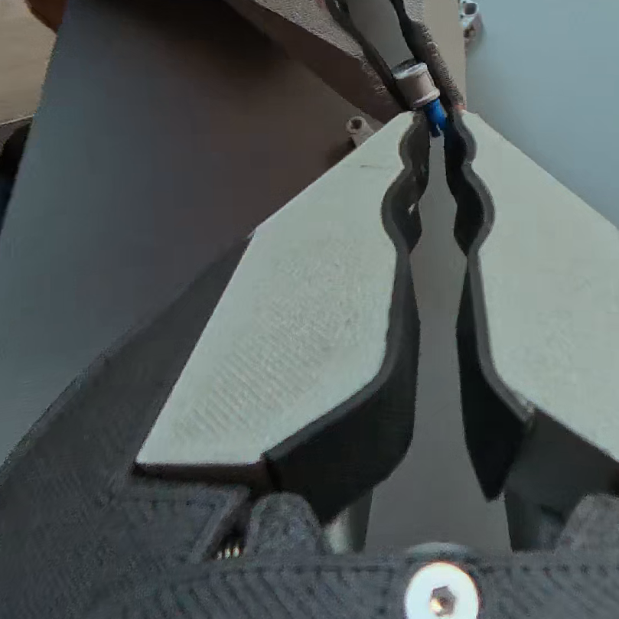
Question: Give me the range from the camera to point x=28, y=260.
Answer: It's roughly 27.0 cm from the lens.

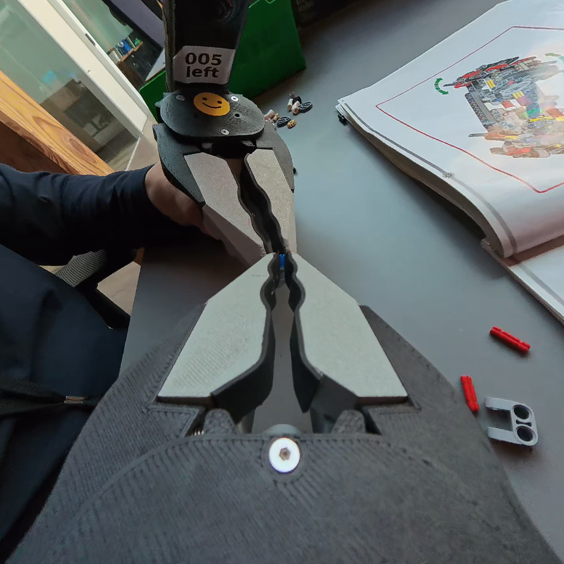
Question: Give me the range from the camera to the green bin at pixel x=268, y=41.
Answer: It's roughly 38.2 cm from the lens.

